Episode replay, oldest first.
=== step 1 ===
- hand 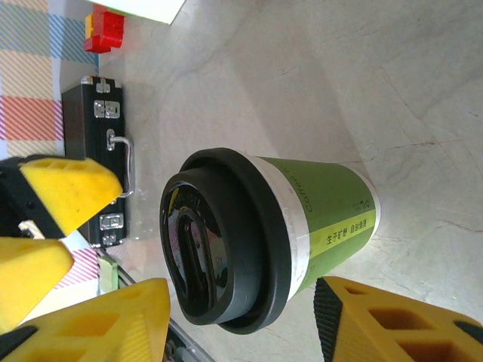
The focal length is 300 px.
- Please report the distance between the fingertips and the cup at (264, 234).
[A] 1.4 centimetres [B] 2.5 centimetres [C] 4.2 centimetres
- [B]
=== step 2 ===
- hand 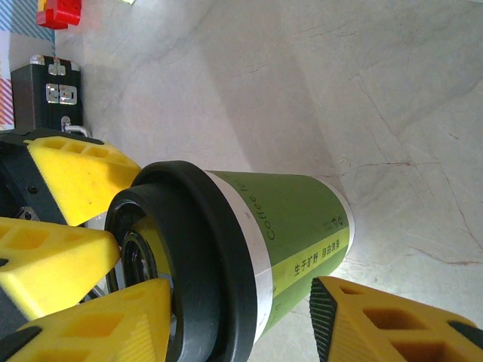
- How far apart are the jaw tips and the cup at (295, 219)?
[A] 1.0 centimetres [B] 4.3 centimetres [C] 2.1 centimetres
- [B]
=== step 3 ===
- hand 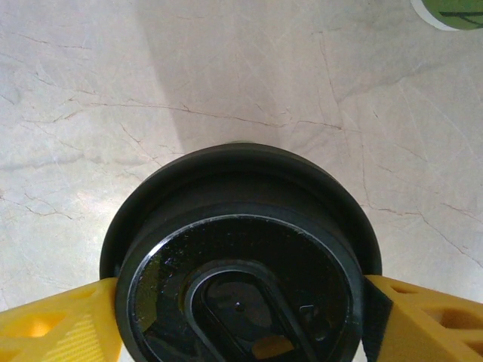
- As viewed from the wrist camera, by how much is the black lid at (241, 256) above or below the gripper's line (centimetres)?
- up 2.0 centimetres
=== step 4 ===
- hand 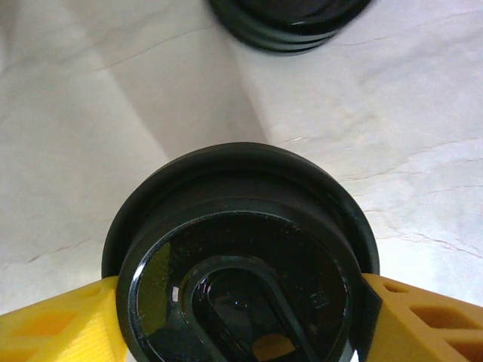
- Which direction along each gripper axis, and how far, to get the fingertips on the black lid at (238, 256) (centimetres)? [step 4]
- left 0.1 centimetres, up 2.0 centimetres and back 0.6 centimetres
